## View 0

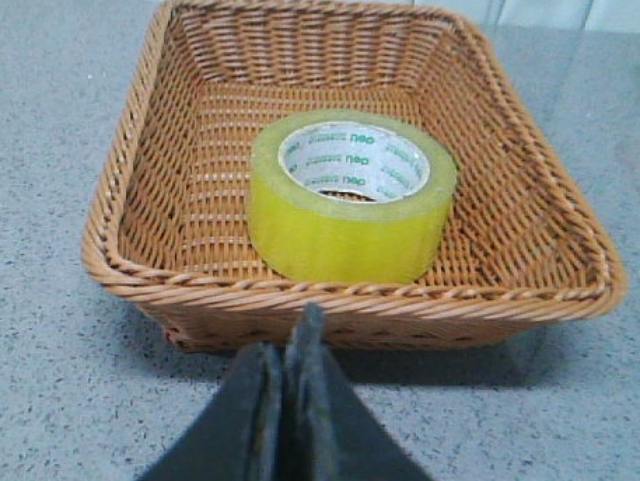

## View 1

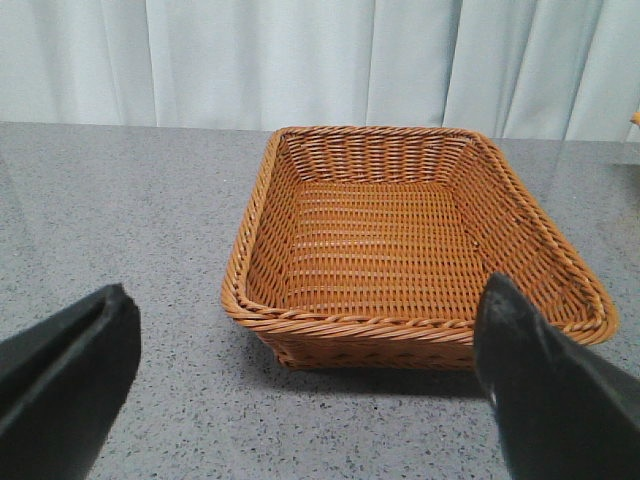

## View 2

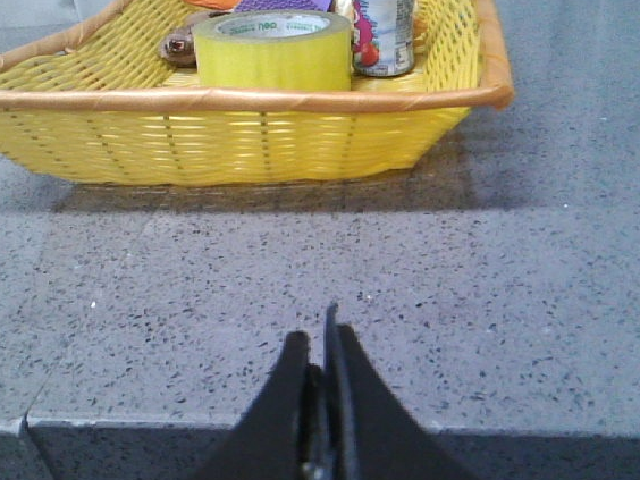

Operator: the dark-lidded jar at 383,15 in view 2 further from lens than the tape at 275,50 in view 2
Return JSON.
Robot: {"result": true}
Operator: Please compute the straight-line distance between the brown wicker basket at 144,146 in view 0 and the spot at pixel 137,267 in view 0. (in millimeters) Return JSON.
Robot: {"result_mm": 123}
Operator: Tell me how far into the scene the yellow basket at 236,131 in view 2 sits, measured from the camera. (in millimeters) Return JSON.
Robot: {"result_mm": 266}
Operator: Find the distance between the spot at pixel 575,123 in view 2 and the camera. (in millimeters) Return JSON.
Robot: {"result_mm": 352}
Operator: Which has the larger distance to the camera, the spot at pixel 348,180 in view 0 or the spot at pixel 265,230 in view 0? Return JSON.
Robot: {"result": "spot at pixel 348,180 in view 0"}
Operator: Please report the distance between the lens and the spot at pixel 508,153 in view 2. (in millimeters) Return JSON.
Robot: {"result_mm": 324}
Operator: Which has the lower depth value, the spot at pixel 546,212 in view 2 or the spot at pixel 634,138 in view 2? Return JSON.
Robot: {"result": "spot at pixel 546,212 in view 2"}
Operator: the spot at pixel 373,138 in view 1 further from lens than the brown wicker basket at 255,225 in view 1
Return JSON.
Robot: {"result": true}
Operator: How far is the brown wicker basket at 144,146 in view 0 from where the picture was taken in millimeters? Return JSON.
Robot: {"result_mm": 377}
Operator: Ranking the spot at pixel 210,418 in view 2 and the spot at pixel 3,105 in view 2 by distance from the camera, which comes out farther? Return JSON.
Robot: {"result": "spot at pixel 3,105 in view 2"}
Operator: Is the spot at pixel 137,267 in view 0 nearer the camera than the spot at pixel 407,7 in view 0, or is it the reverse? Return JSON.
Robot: {"result": "spot at pixel 137,267 in view 0"}
